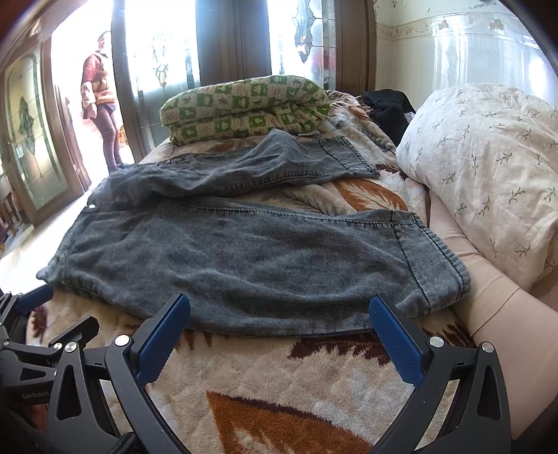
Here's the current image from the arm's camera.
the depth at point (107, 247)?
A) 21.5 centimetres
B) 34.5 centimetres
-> A
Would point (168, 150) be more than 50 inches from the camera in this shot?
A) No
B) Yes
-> A
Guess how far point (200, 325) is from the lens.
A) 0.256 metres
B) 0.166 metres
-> B
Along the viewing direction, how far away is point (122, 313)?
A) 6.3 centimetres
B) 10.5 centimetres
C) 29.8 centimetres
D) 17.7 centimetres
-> D
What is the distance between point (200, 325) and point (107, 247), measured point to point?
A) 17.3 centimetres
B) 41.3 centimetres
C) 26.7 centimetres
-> A
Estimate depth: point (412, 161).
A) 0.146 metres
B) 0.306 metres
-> B
